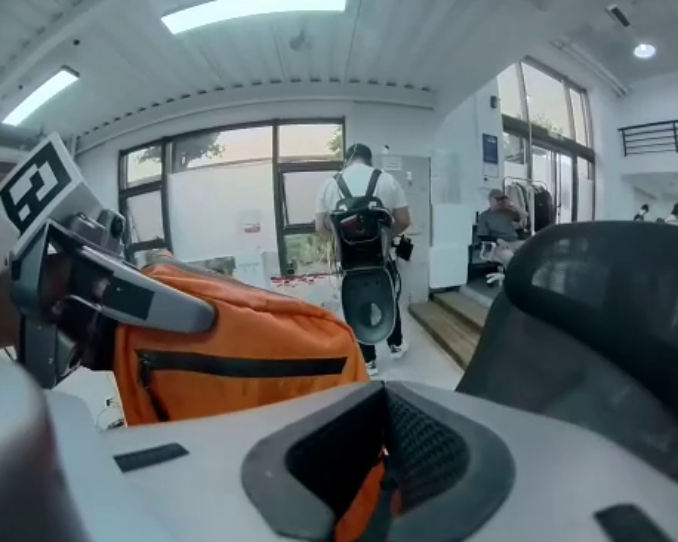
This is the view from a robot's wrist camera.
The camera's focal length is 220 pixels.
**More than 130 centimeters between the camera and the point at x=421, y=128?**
yep

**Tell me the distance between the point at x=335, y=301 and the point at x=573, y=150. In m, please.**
5.648 meters

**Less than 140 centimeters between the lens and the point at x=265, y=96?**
nope

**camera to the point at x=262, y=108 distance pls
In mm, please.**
2601 millimeters

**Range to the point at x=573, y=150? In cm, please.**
271.1 centimeters

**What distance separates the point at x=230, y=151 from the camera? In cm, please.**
285.3 centimeters

